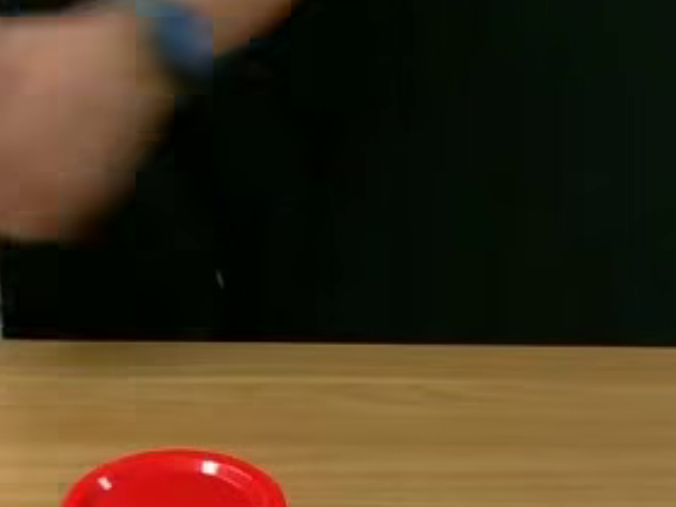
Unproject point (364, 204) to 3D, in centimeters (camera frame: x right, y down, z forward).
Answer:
(2.3, -4.3, 90.8)

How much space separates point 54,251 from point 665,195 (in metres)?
0.63

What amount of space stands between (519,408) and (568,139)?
45.6 centimetres

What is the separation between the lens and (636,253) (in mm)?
1023

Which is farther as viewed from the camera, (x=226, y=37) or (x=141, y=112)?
(x=226, y=37)

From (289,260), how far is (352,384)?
9.91 inches

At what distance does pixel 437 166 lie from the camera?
36.32 inches

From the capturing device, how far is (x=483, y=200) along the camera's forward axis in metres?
0.95

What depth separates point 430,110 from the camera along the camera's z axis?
2.962ft

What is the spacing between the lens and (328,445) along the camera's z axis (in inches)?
19.98

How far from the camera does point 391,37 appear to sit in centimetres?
87.2

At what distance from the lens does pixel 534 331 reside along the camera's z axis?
3.364 ft

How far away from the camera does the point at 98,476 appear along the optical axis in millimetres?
253

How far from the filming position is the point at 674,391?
23.32 inches

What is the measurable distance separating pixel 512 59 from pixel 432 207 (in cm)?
14.9

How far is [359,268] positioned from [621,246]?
28.1 centimetres

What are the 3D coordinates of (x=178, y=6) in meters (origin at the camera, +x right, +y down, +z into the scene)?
(-0.085, -0.129, 0.504)

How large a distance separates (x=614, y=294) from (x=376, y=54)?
37.3 cm

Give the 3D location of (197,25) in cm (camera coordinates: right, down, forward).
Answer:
(-7.5, -11.9, 50.7)
